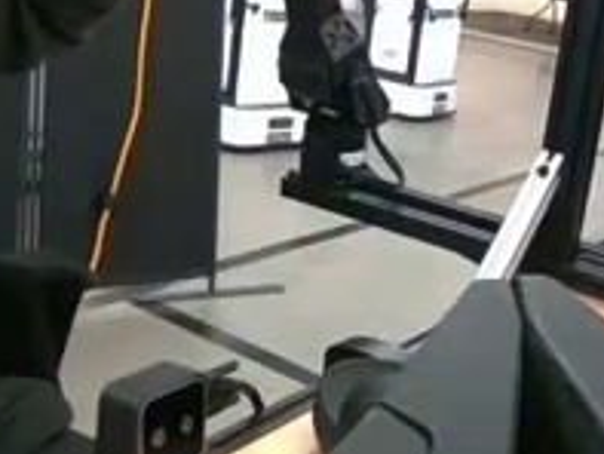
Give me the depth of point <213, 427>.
The camera is 55 centimetres from point <213, 427>.
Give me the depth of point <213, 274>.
The camera is 285 centimetres from point <213, 274>.
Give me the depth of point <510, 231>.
The camera is 77 centimetres from point <510, 231>.
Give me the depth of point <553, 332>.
The camera is 9 centimetres from point <553, 332>.
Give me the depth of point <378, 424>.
The camera is 7 centimetres from point <378, 424>.
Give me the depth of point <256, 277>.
The camera is 294 centimetres from point <256, 277>.
